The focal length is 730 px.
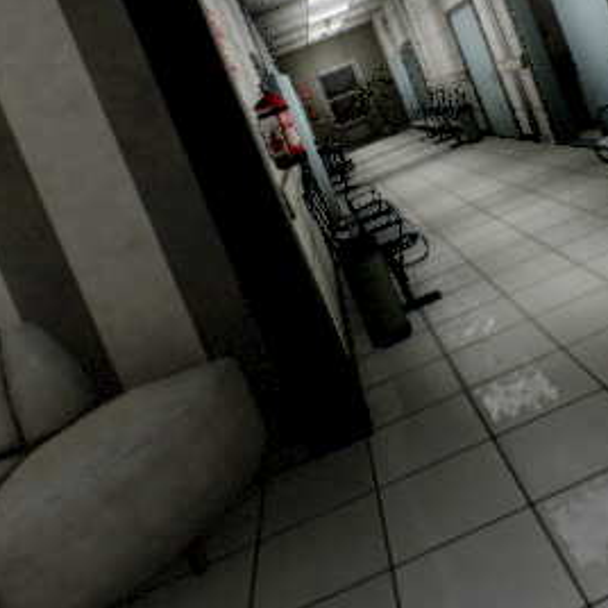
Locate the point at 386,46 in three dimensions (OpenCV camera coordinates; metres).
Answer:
(2.29, -7.08, 18.85)

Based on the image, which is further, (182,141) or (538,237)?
(538,237)

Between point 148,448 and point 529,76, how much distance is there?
7.10 metres

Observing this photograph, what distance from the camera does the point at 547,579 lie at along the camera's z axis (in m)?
2.23

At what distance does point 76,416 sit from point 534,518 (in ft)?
6.37

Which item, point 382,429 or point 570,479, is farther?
point 382,429

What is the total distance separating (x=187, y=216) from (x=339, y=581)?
1.58 m

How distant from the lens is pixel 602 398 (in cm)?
293

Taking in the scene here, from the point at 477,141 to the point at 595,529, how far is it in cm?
993

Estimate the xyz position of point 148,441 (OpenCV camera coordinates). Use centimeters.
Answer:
(-55, 46, 295)

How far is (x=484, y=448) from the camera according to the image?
118 inches

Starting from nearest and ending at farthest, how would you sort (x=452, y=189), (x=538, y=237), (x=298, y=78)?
1. (x=538, y=237)
2. (x=452, y=189)
3. (x=298, y=78)

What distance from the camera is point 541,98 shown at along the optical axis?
322 inches

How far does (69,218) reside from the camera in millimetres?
3326

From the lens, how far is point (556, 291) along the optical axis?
4.13 metres

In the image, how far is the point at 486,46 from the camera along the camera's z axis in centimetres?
944

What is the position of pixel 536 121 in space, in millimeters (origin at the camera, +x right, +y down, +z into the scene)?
(3014, -2343, 8829)

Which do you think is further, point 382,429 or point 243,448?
point 382,429

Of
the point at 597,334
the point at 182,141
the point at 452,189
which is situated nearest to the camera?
the point at 182,141

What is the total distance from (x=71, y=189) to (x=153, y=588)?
64.1 inches

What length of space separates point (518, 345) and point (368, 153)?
14.5 m

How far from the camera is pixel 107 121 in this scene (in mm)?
3213

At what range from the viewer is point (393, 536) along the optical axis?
276cm
